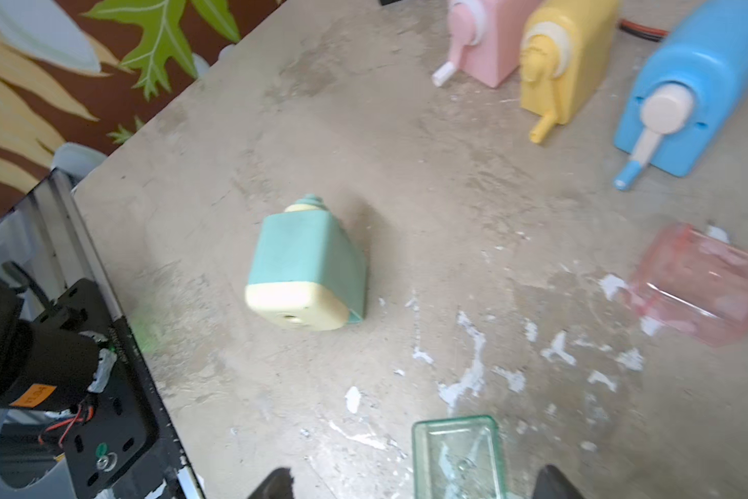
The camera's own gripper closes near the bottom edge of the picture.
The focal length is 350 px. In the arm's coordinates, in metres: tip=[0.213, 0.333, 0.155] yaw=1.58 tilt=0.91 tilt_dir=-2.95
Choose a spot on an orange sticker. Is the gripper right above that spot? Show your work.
Orange sticker: at (35, 396)
Where the gripper would land: (462, 471)
Offset right in the picture ≈ -0.314 m
Offset up in the picture ≈ 0.043 m
Picture right, in the arm's axes = (cos(yaw), sin(yaw)) = (cos(1.58), sin(1.58)) = (-0.009, 1.000)
Picture up, in the arm's axes = (-sin(yaw), cos(yaw)) = (-1.000, -0.009)
Move = offset right × picture right + offset up × picture up = -0.314 × (-0.009, 1.000) + 0.043 × (-1.000, -0.009) = (-0.040, -0.314) m
Goal = tip + move = (0.213, 0.333) + (-0.040, -0.314) = (0.173, 0.019) m
Distance to move = √((-0.040)² + (-0.314)²) = 0.317 m
Lined up (within 0.02 m)? 0.317 ≥ 0.02, so no
